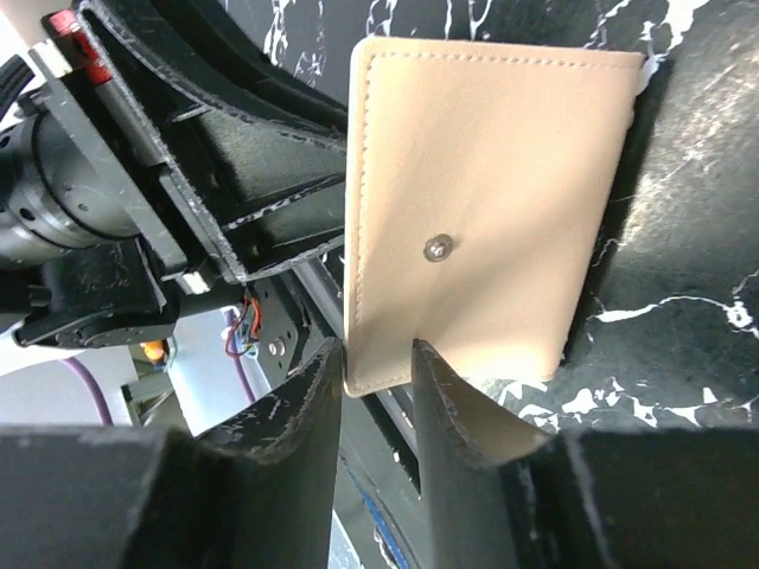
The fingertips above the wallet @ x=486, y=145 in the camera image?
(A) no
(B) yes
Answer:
A
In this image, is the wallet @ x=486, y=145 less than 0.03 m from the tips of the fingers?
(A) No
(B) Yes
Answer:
A
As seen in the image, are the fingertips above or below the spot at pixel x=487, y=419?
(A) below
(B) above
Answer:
B
